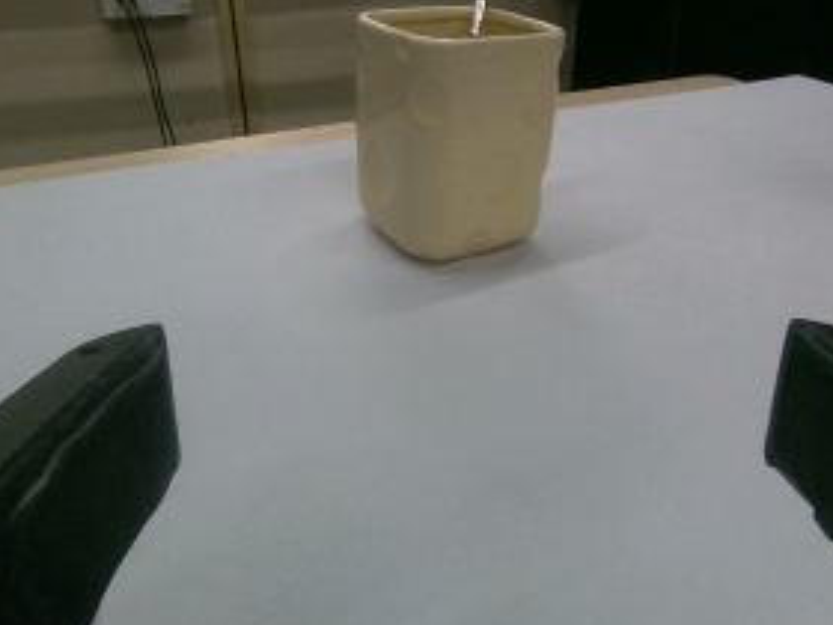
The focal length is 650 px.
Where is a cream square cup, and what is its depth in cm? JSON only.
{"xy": [453, 90], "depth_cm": 27.5}
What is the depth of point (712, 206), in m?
0.398
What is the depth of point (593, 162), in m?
0.455
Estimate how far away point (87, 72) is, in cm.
130.2
